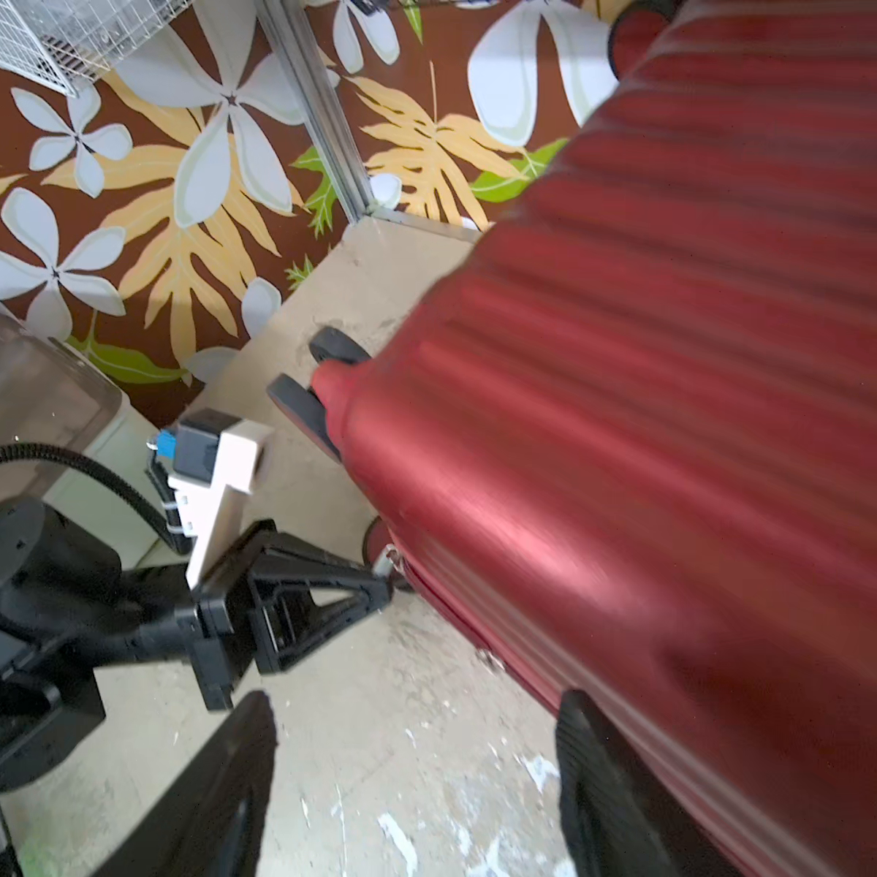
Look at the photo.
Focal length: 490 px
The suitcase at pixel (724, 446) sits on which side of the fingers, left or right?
That's right.
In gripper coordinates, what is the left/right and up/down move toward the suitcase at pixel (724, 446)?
It's 3.5 in to the right and 0.9 in up in the gripper's frame.
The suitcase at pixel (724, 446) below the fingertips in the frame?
No.
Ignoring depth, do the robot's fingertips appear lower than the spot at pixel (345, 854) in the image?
No.
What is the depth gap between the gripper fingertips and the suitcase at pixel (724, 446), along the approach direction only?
Approximately 2.4 in.
